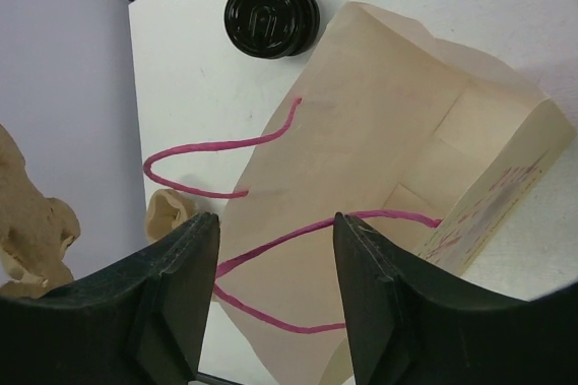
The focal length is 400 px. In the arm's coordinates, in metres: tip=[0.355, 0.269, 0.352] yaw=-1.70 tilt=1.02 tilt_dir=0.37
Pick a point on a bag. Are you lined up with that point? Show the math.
Bag: pixel (401, 144)
Spot straight below the gripper: (473, 165)
Offset right in the image ≈ -0.055 m
Offset up in the image ≈ 0.021 m
Image right, in the arm's axes = (cos(yaw), sin(yaw)) = (cos(-1.70), sin(-1.70)) = (-0.129, -0.992)
Image up, in the arm's axes = (-sin(yaw), cos(yaw)) = (0.992, -0.129)
Move = offset right × image right + offset up × image up = -0.055 × (-0.129, -0.992) + 0.021 × (0.992, -0.129) = (0.028, 0.052) m
New position = tip + move = (0.355, 0.269) + (0.028, 0.052) = (0.383, 0.321) m
Distance to move = √(0.028² + 0.052²) = 0.059 m
Lined up (within 0.02 m)? 0.059 ≥ 0.02, so no
